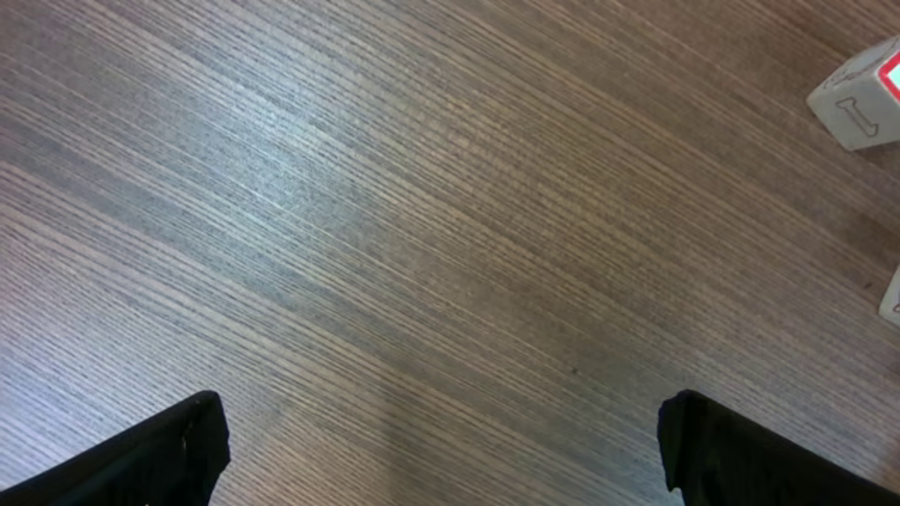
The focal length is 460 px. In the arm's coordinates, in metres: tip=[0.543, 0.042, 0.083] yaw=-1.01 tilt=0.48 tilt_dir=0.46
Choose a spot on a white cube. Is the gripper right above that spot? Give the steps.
White cube: at (859, 103)
Spot straight below the gripper: (437, 339)
Offset right in the image ≈ 0.162 m
Offset up in the image ≈ 0.096 m
Image right, in the arm's axes = (cos(yaw), sin(yaw)) = (cos(-1.01), sin(-1.01)) = (0.532, -0.847)
Image up, in the arm's axes = (-sin(yaw), cos(yaw)) = (0.847, 0.532)
Move = offset right · image right + offset up · image up = 0.162 · (0.532, -0.847) + 0.096 · (0.847, 0.532) = (0.167, -0.086) m
New position = tip + move = (0.543, 0.042) + (0.167, -0.086) = (0.710, -0.044) m
Length of the move = √(0.167² + (-0.086)²) = 0.188 m
Lined up (within 0.02 m)? 0.188 ≥ 0.02, so no
